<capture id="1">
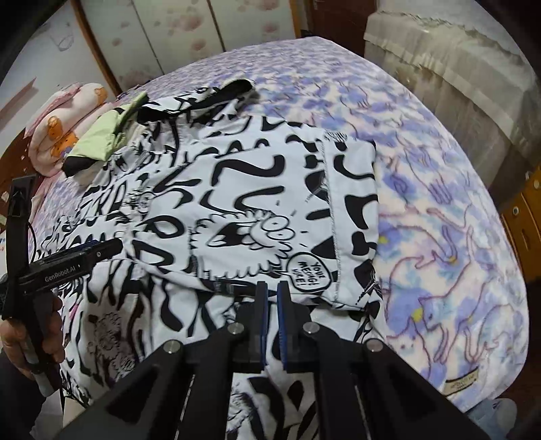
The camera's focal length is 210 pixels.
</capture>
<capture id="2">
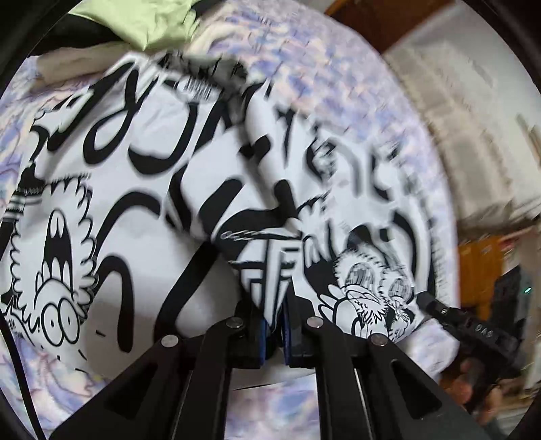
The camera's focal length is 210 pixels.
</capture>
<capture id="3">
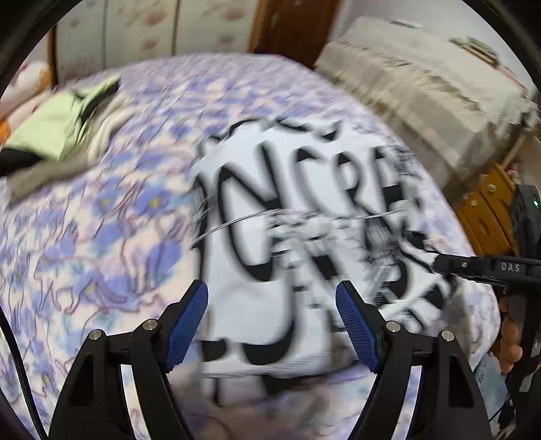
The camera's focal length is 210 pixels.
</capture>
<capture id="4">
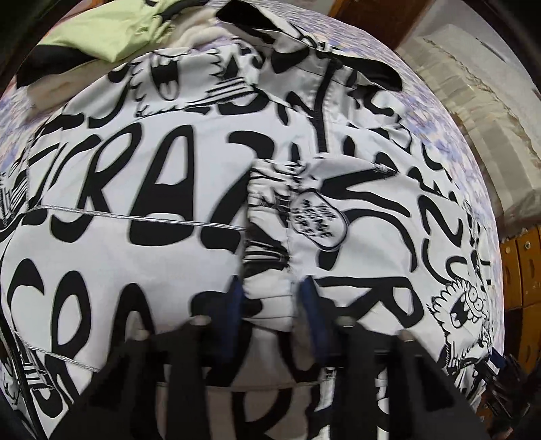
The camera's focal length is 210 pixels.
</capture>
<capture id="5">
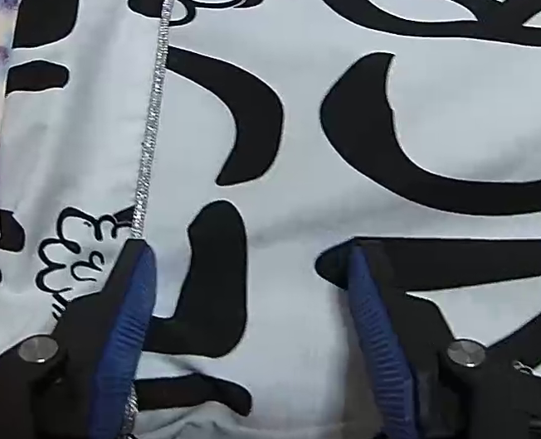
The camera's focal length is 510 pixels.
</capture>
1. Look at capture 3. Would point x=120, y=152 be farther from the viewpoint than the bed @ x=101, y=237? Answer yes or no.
yes
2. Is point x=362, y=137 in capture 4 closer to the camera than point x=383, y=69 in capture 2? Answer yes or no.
yes
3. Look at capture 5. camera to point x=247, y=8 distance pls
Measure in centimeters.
14.9
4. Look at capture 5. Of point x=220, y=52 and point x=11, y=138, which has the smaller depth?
point x=11, y=138
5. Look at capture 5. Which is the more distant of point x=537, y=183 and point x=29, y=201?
point x=537, y=183
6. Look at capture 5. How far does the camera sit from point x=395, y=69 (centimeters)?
14.3
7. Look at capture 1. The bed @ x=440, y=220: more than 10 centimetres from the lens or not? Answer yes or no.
yes
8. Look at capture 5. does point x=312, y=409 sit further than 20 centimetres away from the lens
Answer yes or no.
no
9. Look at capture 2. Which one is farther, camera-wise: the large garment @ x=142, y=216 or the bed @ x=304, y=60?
bed
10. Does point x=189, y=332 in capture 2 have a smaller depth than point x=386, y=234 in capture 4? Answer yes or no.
yes
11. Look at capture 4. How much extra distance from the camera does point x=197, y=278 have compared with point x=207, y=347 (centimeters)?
3.7
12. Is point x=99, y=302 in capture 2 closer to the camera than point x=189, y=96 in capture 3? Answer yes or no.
yes
